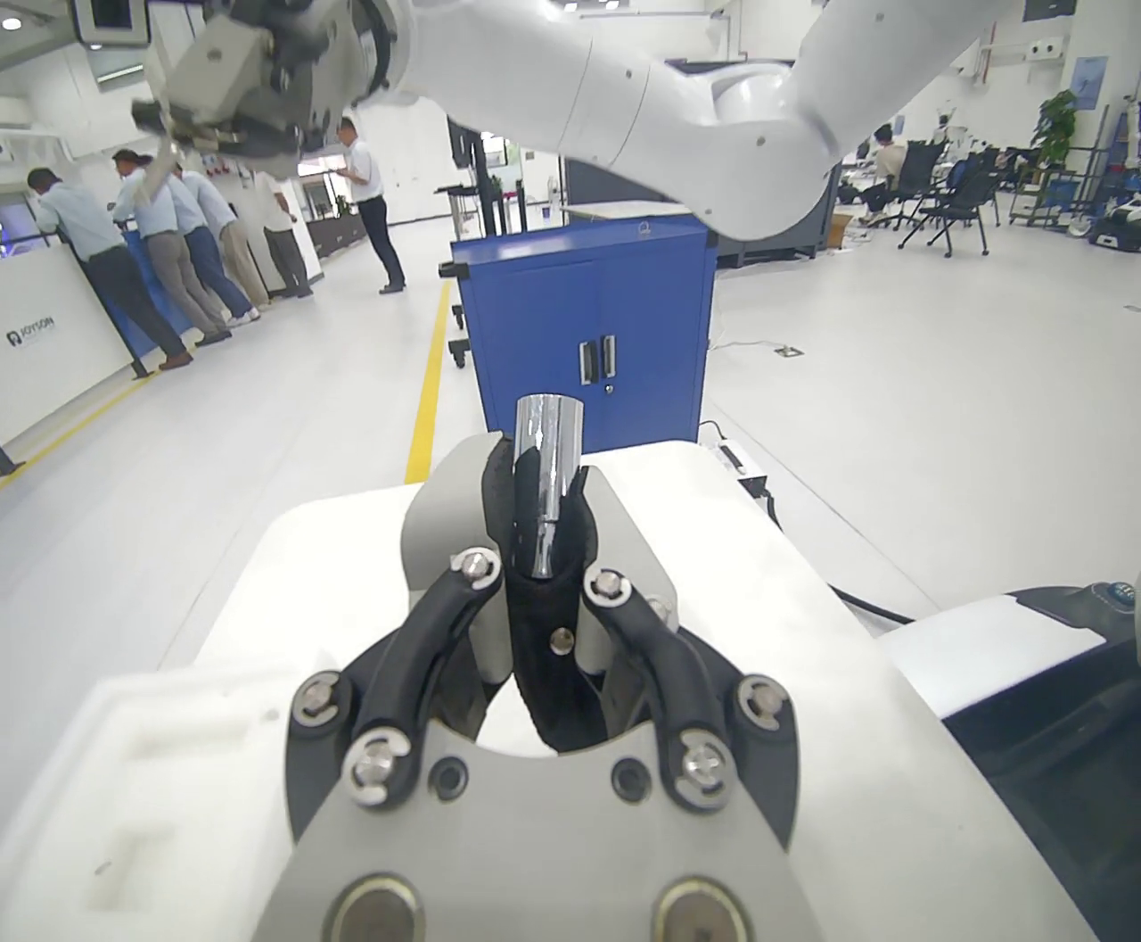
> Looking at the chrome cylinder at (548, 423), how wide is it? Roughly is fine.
The chrome cylinder at (548, 423) is approximately 14mm in width.
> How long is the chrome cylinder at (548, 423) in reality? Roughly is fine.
A ruler laid along the chrome cylinder at (548, 423) would read about 51mm.
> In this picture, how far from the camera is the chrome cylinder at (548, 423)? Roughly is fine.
From the viewpoint of this photo, the chrome cylinder at (548, 423) is 117mm away.
